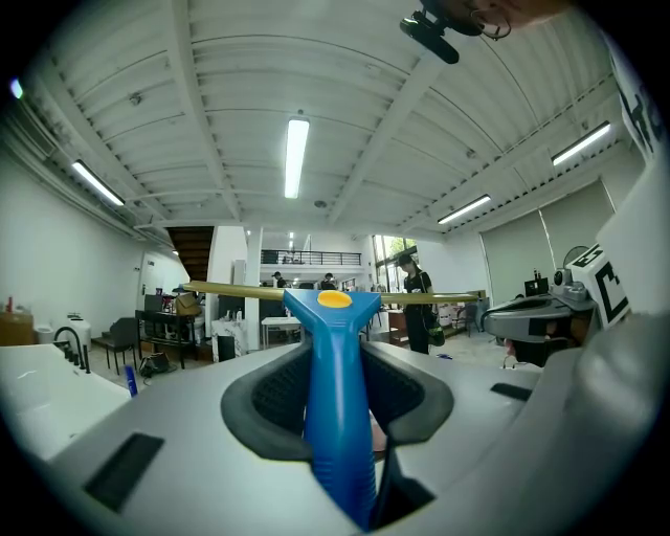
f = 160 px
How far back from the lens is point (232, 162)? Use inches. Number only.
74.2
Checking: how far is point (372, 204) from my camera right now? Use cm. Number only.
330.8
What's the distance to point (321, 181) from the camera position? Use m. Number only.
2.552
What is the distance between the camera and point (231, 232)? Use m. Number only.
3.925
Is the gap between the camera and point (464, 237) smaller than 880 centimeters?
Yes.
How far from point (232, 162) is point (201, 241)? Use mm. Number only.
2782
